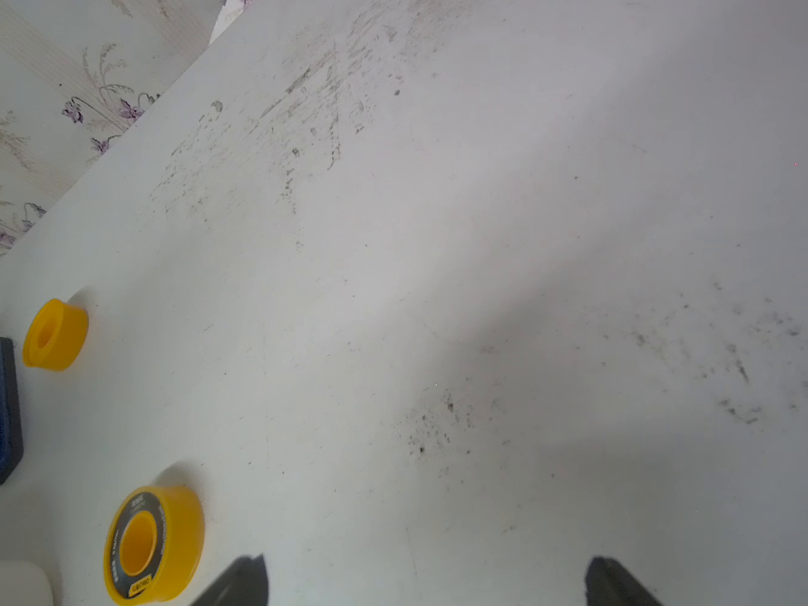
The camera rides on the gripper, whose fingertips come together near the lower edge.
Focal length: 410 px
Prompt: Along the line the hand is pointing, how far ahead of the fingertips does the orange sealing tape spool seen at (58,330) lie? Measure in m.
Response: About 0.23 m

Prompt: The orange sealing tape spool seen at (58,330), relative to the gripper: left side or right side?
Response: Left

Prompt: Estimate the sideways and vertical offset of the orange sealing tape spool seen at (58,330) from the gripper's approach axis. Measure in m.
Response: Left 0.29 m, down 0.05 m

